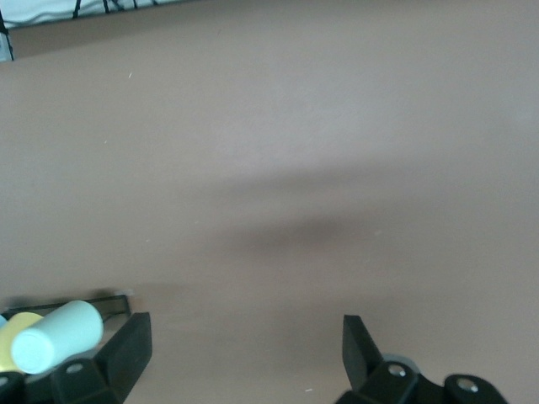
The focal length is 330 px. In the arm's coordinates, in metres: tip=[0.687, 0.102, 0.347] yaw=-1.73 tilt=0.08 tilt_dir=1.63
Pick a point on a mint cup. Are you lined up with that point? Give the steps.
Mint cup: at (57, 337)
Where the gripper would land: (281, 211)
Offset right in the picture ~ -0.275 m
Offset up in the picture ~ -0.138 m
Picture right, in the arm's axes = (cos(yaw), sin(yaw)) = (cos(-1.73), sin(-1.73)) = (-0.159, -0.987)
Picture up, in the arm's axes = (-sin(yaw), cos(yaw)) = (0.987, -0.159)
Move = offset right * picture right + offset up * picture up = -0.275 * (-0.159, -0.987) + (-0.138) * (0.987, -0.159) = (-0.092, 0.293) m
New position = tip + move = (0.687, 0.102) + (-0.092, 0.293) = (0.595, 0.395) m
Length of the move = sqrt((-0.092)**2 + 0.293**2) = 0.307 m
Lined up (within 0.02 m)? 0.307 >= 0.02, so no
